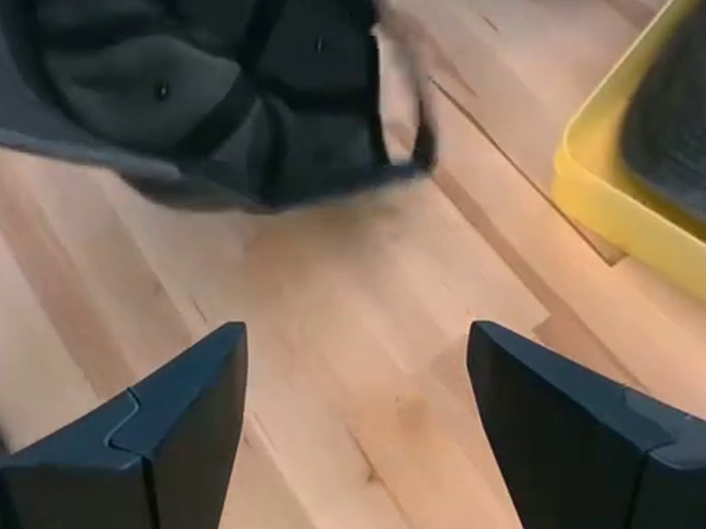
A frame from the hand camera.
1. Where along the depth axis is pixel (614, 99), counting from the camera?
Approximately 0.337 m.
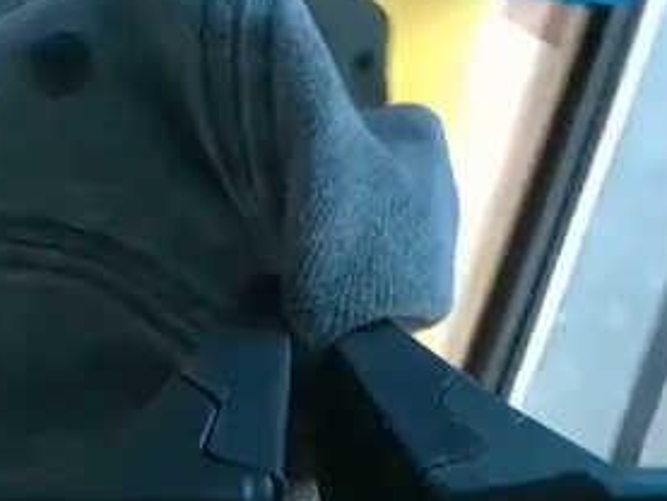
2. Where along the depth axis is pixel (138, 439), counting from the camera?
Approximately 0.063 m.
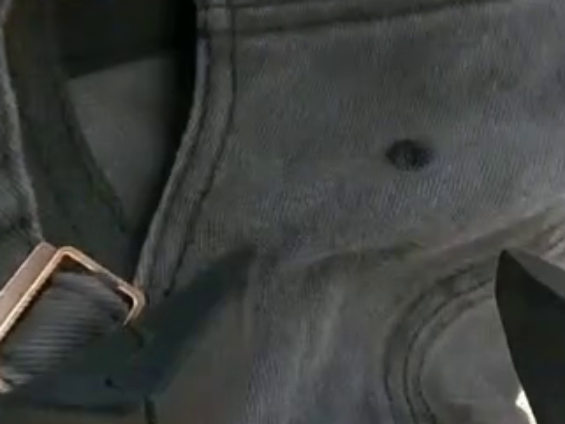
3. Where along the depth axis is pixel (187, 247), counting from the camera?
Approximately 0.120 m.
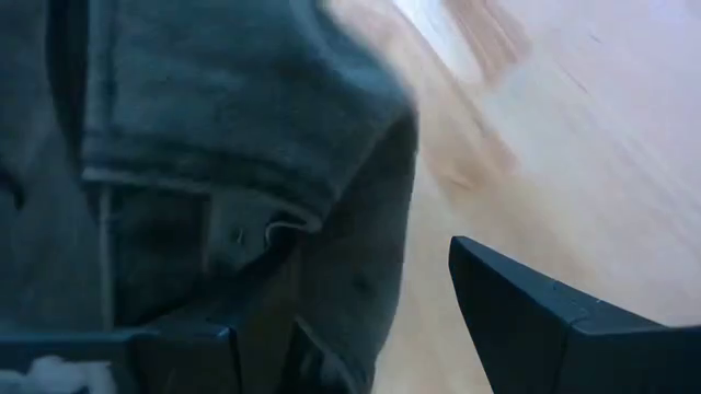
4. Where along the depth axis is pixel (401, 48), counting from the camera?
Approximately 0.258 m.
